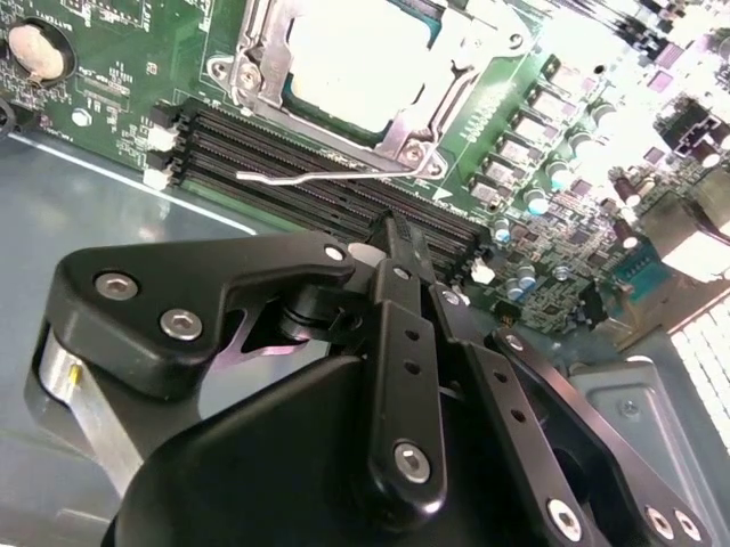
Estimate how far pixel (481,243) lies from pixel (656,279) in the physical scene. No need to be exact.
8 cm

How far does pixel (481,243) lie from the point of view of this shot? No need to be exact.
20 cm

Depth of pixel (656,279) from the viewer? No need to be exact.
20 cm

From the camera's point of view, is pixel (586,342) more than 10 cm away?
yes

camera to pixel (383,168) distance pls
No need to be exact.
20 cm

